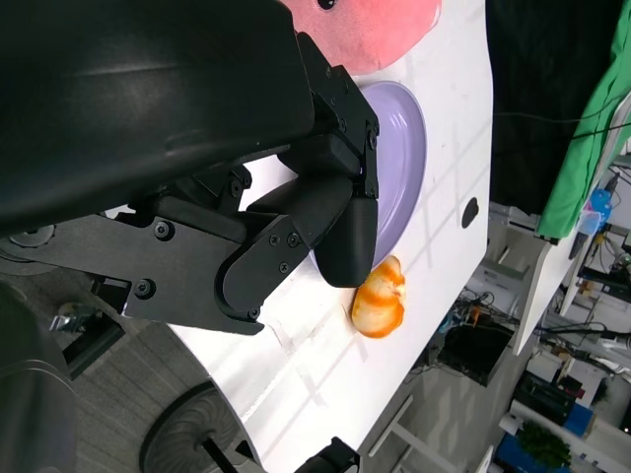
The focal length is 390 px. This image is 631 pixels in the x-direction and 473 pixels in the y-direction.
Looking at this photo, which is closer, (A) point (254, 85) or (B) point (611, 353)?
(A) point (254, 85)

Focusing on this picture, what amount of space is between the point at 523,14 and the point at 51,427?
1028 millimetres

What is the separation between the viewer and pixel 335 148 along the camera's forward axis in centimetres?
12.5

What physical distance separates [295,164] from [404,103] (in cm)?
30.9

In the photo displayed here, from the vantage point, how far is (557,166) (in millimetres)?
914

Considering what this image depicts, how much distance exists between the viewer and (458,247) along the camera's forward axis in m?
0.731

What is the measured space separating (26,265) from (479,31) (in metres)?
0.578

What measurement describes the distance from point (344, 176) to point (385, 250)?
0.352m

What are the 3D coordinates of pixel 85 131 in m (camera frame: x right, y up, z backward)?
(-0.034, 0.015, -0.055)

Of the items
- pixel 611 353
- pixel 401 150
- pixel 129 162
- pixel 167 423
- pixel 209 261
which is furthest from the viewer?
pixel 611 353

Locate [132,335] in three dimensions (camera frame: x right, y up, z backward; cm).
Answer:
(-53.4, -28.1, -110.2)

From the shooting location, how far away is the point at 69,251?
7.0 centimetres

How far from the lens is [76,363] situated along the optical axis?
0.871 meters

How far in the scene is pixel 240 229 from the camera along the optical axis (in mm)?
100

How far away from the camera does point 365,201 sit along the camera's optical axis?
0.146 m

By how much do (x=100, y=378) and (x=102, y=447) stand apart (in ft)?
0.851

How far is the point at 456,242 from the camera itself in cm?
71.3

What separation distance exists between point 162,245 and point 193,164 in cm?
2.4

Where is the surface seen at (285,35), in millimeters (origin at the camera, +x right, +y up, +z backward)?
(-8, 43, -83)

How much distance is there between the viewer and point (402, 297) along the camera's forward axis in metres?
0.525

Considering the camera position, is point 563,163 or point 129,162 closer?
point 129,162

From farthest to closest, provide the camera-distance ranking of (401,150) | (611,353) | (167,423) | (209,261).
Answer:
(611,353) > (167,423) > (401,150) > (209,261)

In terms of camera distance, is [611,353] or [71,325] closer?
[71,325]
